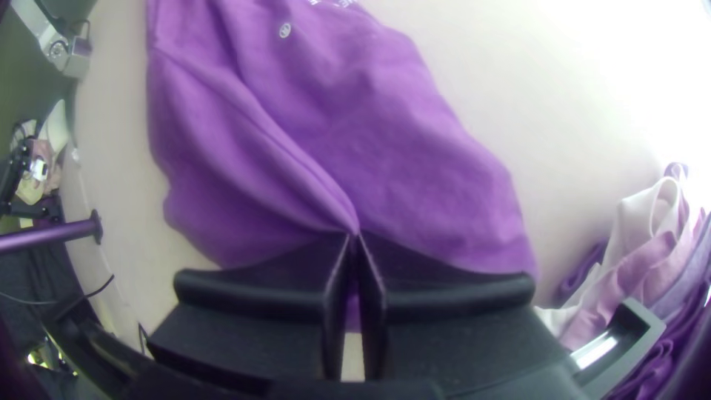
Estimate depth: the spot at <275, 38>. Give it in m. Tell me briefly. The depth is 0.120 m.
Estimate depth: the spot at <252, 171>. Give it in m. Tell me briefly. The depth is 0.110 m.
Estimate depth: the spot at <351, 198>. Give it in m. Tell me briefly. The depth is 0.112 m.
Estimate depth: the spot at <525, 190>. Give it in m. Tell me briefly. The depth is 0.151 m.
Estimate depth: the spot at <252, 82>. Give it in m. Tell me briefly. The depth is 0.117 m.
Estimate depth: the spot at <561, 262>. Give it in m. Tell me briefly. The depth is 0.145 m.
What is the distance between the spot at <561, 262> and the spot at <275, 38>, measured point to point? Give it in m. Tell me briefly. That's roughly 0.258 m.
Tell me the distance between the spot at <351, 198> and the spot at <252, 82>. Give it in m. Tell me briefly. Roughly 0.076 m in a straight line.
